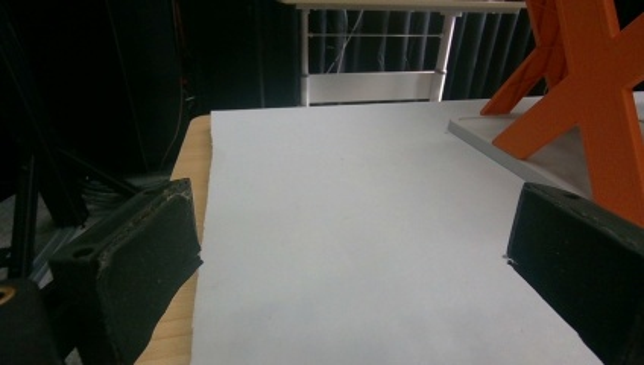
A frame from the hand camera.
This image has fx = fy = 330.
Query: How far from the camera would you say point (x=366, y=245) is?
Result: Looks like 20.1cm.
Query: How far from the camera would you say point (x=199, y=174) is?
Result: Looks like 31.6cm.
Query: How far from the camera would you say point (x=426, y=336) is?
Result: Looks like 14.7cm.
Query: How far from the camera would you say point (x=217, y=288) is?
Result: Looks like 17.0cm.
Query: How far from the camera would you say point (x=344, y=119) is?
Result: Looks like 40.3cm.
Query: How far from the camera would you say point (x=243, y=57) is?
Result: Looks like 155.4cm.
